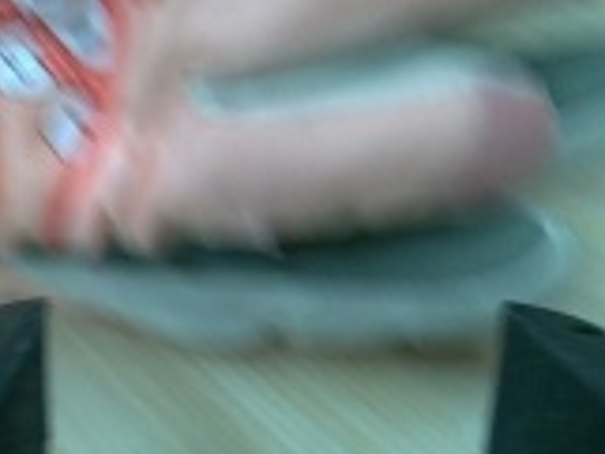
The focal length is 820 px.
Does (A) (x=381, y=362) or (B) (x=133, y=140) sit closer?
(B) (x=133, y=140)

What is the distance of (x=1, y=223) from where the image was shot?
0.493 feet

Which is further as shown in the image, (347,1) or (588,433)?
(347,1)

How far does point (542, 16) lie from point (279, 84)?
4.45 inches

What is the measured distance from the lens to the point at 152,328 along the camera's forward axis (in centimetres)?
16.8

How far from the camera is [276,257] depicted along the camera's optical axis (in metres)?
0.166

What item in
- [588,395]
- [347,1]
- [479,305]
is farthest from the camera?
[479,305]

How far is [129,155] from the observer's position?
0.477 feet

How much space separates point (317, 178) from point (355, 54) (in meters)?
0.022

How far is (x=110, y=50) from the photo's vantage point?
0.471 feet

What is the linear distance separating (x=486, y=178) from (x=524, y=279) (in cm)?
3.1

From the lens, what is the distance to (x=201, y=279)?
6.40 inches

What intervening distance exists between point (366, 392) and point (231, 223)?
4.7 cm

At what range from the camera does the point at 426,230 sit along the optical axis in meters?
0.170

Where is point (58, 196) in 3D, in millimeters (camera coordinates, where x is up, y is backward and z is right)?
(6, -148, -45)

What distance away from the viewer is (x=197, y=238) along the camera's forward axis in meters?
0.153

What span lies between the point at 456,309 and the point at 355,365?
24 millimetres

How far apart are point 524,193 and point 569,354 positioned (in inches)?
4.38

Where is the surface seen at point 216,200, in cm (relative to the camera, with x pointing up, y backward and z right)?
(0.4, -14.3, -1.5)

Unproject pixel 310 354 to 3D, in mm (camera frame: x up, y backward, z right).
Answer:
(-27, -170, 1)

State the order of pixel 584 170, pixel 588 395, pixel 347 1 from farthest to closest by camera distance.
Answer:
pixel 584 170 > pixel 347 1 > pixel 588 395

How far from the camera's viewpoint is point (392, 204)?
0.144 m
